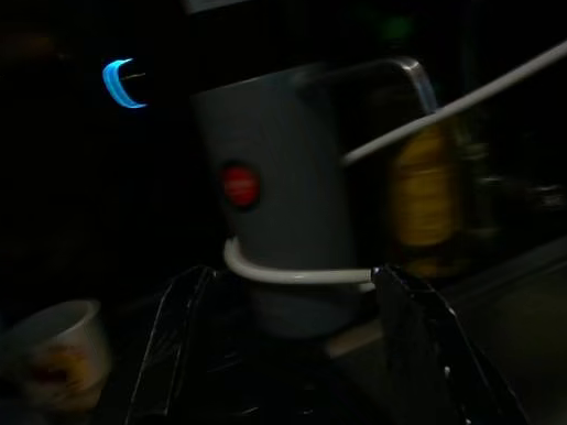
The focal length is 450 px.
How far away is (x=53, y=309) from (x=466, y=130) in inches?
18.39

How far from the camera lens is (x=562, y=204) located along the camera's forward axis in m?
0.557

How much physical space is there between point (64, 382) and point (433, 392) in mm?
371

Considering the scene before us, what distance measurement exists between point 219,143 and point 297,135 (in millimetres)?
65

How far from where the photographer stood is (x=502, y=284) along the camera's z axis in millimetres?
470

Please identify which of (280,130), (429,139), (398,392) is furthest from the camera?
(429,139)

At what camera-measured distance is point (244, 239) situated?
1.295 ft

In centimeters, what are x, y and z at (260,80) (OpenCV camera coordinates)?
(-1.8, -10.1, 34.7)

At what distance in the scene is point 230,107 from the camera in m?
0.354

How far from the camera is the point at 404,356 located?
8.4cm

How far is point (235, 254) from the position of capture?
413mm

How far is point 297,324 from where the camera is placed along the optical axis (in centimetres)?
40.5

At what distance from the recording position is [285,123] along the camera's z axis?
0.355 metres

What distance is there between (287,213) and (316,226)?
0.028 metres

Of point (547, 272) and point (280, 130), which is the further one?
point (547, 272)

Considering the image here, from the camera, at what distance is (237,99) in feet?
1.152

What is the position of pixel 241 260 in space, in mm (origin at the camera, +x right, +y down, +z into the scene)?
(-39, 43, 405)

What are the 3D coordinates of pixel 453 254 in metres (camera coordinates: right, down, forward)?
(0.176, 0.044, 0.473)

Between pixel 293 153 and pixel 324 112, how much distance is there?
4.3 centimetres

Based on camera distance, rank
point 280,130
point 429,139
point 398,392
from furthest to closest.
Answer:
1. point 429,139
2. point 280,130
3. point 398,392

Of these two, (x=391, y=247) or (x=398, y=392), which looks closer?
(x=398, y=392)

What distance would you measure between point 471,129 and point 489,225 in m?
0.112
